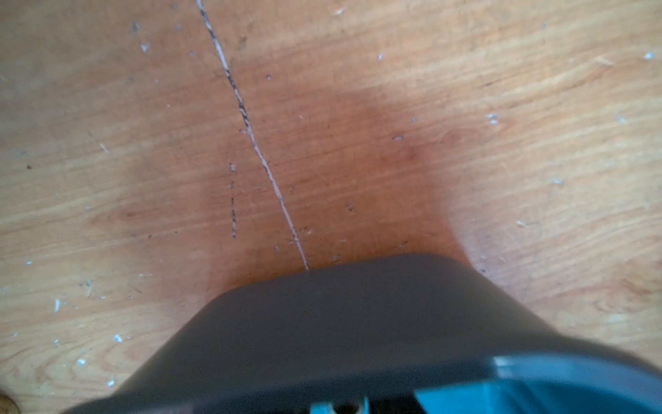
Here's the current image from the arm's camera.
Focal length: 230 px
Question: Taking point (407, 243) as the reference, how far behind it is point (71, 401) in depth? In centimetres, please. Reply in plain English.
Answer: Something like 2.7 centimetres.

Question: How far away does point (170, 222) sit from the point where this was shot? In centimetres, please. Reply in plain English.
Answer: Maybe 10.3 centimetres.

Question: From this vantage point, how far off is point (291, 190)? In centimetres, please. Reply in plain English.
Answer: Looks like 9.7 centimetres.

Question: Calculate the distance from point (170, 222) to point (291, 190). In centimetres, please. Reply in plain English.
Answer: My estimate is 5.7 centimetres.

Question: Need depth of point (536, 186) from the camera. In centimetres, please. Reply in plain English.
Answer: The depth is 9.2 centimetres.

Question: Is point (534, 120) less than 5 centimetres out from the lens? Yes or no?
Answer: no

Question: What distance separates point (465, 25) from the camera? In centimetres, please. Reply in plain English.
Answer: Maybe 8.2 centimetres.

